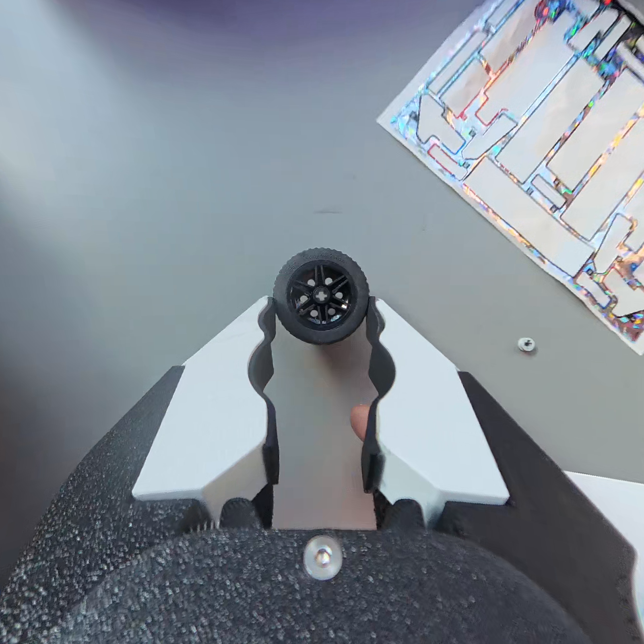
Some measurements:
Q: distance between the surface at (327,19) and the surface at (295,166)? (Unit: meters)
Approx. 0.086 m.
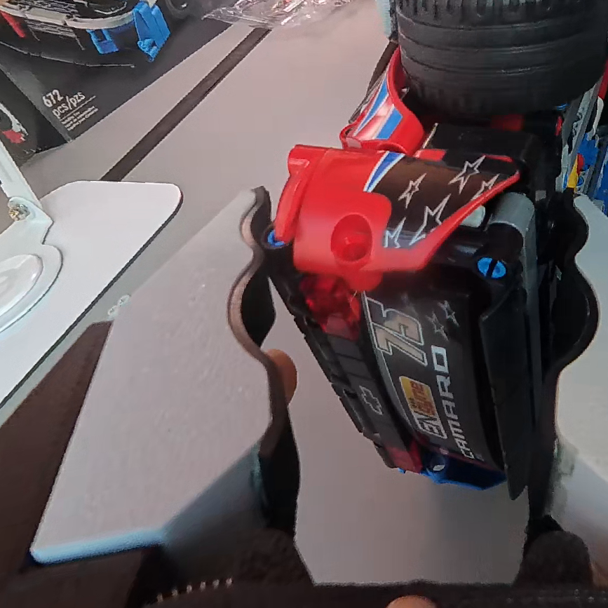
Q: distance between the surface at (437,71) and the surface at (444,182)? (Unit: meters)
Approx. 0.025 m.
